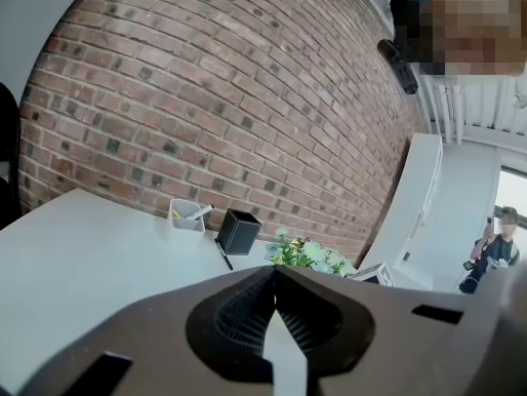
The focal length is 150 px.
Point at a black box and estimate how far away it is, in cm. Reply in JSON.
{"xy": [239, 230], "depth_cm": 42.9}
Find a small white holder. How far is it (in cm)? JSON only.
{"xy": [189, 232], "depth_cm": 35.4}
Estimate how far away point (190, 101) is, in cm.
41.0
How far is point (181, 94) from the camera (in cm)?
39.3
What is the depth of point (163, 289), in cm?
22.1
